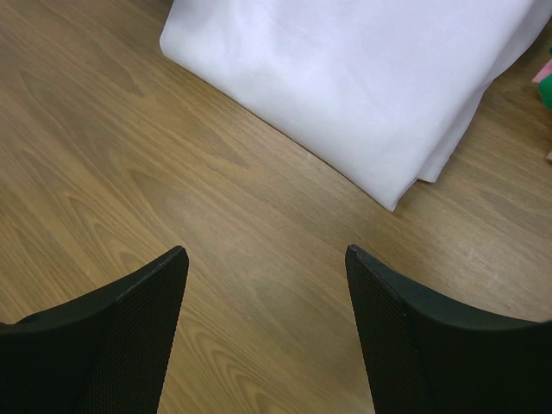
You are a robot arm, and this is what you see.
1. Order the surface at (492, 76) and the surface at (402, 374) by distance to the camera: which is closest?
the surface at (402, 374)
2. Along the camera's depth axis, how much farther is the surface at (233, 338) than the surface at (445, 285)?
0.050 m
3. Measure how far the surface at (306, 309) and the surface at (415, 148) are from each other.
0.132 m
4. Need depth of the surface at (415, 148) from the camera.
0.196 m
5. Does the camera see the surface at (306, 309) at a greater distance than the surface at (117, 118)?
no
